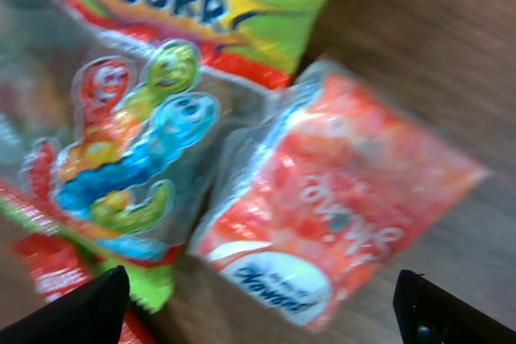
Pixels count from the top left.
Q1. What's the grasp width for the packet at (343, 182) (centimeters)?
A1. Just about 6.4 centimeters.

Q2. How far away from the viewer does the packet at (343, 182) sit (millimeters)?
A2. Looks like 80 millimeters.

